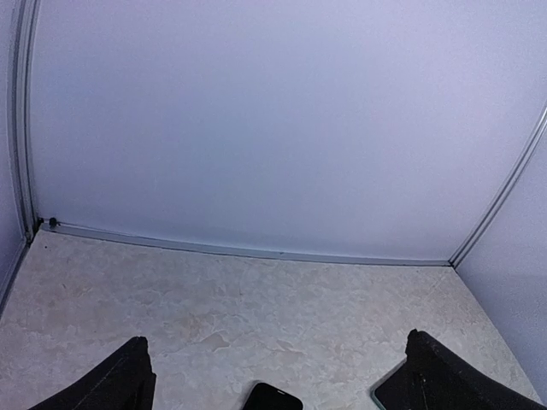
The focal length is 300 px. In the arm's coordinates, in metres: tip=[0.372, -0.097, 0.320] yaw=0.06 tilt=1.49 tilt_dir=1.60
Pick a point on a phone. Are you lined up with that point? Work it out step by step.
Phone: pixel (265, 397)
Going straight down, the gripper lands: below the image
Gap right in the image ~ 0.091 m
Gap up in the image ~ 0.117 m
Image right, in the arm's axes = (cos(yaw), sin(yaw)) = (cos(0.06), sin(0.06)) = (0.998, 0.060)
Image up, in the arm's axes = (-sin(yaw), cos(yaw)) = (-0.060, 0.998)
Move = gap right * image right + gap up * image up = 0.091 * (0.998, 0.060) + 0.117 * (-0.060, 0.998) = (0.084, 0.122) m
Goal = tip + move = (0.372, -0.097) + (0.084, 0.122) = (0.456, 0.025) m
Length of the move = sqrt(0.084**2 + 0.122**2) = 0.148 m
Lined up (within 0.02 m)? 0.148 >= 0.02, so no
